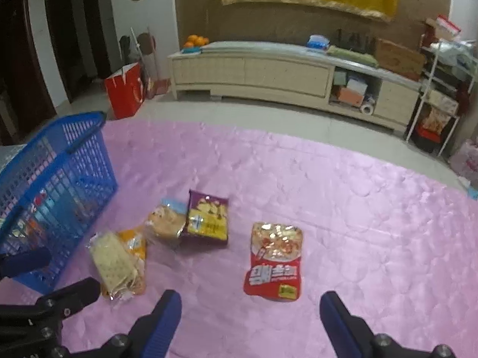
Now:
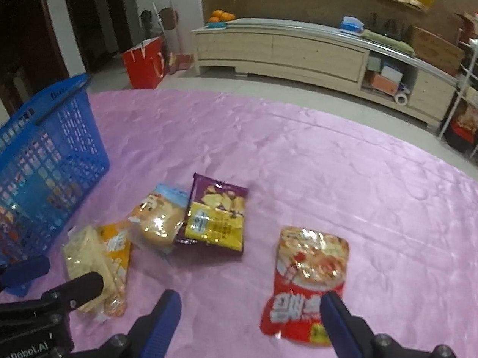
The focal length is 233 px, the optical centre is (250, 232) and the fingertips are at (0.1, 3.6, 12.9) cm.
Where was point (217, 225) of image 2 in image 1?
[209, 224]
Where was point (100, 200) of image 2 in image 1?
[114, 214]
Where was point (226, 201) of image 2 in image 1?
[213, 208]
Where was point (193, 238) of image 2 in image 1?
[193, 233]
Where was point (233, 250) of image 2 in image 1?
[221, 240]
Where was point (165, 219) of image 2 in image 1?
[171, 222]
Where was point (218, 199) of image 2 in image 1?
[208, 207]
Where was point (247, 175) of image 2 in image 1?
[227, 189]
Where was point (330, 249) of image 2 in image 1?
[288, 235]
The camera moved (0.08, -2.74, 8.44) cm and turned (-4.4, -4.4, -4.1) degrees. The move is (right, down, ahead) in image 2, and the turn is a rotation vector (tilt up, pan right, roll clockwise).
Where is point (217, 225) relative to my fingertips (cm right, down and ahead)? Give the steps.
Match in image 1: (209, 224)
Lens distortion: small
Without the rotation = (209, 224) rotated by (4.4, 4.4, 4.1) degrees = (228, 204)
Shift in y = 204 - 225 = -21 px
Pixels from centre = 204 - 232 = -28 px
Depth = (focal length × move down - pixels from centre × move ahead) / shift = (233 × (-2.74) - (-28) × 8.44) / (-21) = (-638.42 - (-236.32)) / (-21) = -402.1 / (-21) = 19.1 cm
Right of the camera = (x - centre x) × depth / focal length = (217 - 250) × 19.1 / 233 = -2.7 cm
Down from the camera = (y - centre y) × depth / focal length = (225 - 232) × 19.1 / 233 = -0.6 cm
From the fingertips = (right, down, depth) - fingertips = (-2.7, -0.6, 19.1) - (0.1, 3.6, 12.9) = (-2.8, -4.2, 6.2) cm
Would the fingertips close on that exact spot? no
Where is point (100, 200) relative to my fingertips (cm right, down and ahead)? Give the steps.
Match in image 1: (114, 214)
Lens distortion: too large to triangulate
Estimated depth ≈ 23.0 cm
Right of the camera ≈ -17.5 cm
Down from the camera ≈ -3.7 cm
From the fingertips = (right, down, depth) - fingertips = (-17.5, -3.7, 23.0) - (0.1, 3.6, 12.9) = (-17.6, -7.3, 10.1) cm
Would the fingertips close on that exact spot? no
